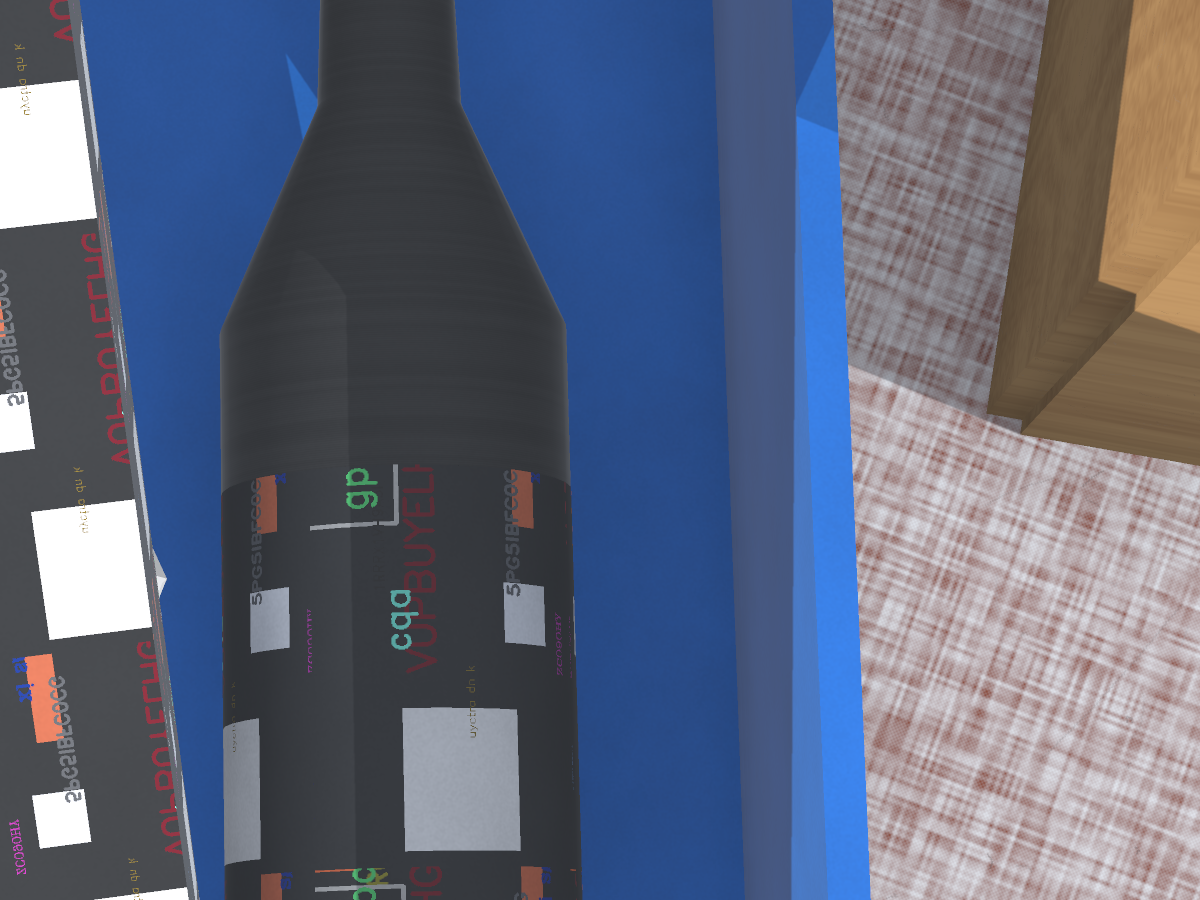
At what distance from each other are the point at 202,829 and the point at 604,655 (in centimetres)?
9.9

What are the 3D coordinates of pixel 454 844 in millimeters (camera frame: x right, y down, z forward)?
(-30, 80, 697)

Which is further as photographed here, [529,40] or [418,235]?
[529,40]

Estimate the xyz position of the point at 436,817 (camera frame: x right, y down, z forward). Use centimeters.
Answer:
(-3.3, 7.5, 69.6)

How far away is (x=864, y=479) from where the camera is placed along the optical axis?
0.793 metres

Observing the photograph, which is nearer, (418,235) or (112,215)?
(418,235)

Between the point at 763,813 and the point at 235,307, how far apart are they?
156 mm

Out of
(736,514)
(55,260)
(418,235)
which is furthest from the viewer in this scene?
(736,514)

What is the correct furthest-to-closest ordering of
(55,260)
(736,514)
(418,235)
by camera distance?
(736,514) > (418,235) > (55,260)

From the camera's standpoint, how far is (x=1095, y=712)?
78.5 cm

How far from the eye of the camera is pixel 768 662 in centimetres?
70.5

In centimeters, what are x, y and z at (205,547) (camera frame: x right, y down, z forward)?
(-9.0, 2.2, 78.0)

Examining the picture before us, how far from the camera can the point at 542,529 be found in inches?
28.46

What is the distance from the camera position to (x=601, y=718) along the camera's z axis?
777 millimetres

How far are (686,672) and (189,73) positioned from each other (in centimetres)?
18.1

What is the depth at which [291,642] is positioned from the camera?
708 mm

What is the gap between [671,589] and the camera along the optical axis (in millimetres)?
783

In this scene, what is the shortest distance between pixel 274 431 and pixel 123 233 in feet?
0.317

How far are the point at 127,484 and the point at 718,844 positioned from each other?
0.875 ft

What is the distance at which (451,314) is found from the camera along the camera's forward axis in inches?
28.21

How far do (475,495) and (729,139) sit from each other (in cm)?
11.3

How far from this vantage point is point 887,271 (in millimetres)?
801
